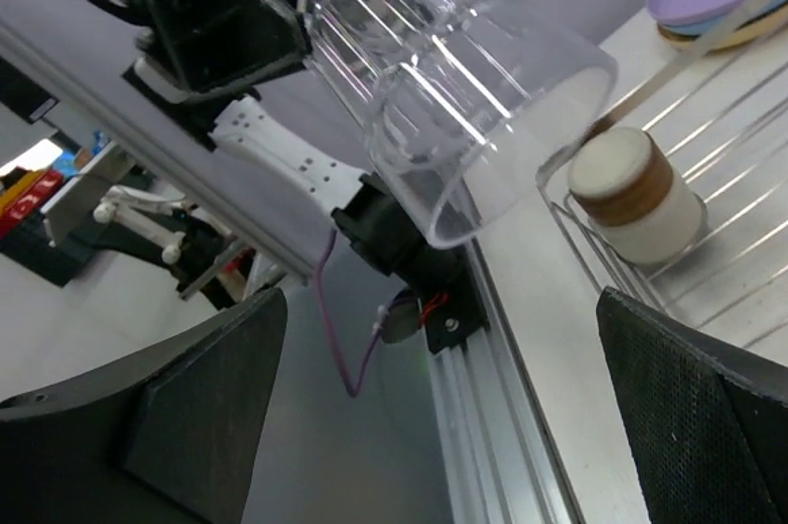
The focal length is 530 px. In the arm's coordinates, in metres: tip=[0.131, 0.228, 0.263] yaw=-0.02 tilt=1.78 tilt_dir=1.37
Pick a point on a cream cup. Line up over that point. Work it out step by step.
Cream cup: pixel (635, 197)
Going straight down, the gripper lands: below the picture
Gap right in the picture ≈ 0.041 m
Gap up in the picture ≈ 0.188 m
Picture right, in the arm's axes = (cos(yaw), sin(yaw)) = (cos(-0.02), sin(-0.02)) = (1.000, -0.020)
Picture up, in the arm's axes = (-sin(yaw), cos(yaw)) = (0.020, 1.000)
Move = gap right × picture right + gap up × picture up = 0.041 × (1.000, -0.020) + 0.188 × (0.020, 1.000) = (0.045, 0.187) m
New position = tip + move = (0.131, 0.228) + (0.045, 0.187) = (0.176, 0.415) m
Distance to move = √(0.045² + 0.187²) = 0.192 m
Lined up before the move (within 0.02 m)? 0.192 ≥ 0.02, so no
